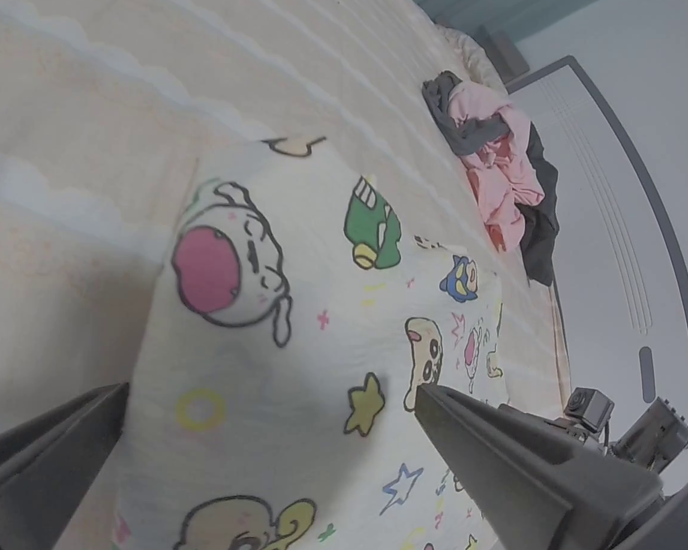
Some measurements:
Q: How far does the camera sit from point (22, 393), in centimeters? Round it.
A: Around 6 cm.
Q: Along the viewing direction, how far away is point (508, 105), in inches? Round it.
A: Close to 20 in.
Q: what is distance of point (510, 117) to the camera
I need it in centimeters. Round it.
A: Approximately 49 cm.
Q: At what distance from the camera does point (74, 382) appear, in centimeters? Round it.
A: 7 cm or so.
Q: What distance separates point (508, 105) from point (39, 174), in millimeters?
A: ~659 mm
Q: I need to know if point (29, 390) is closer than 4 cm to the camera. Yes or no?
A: No
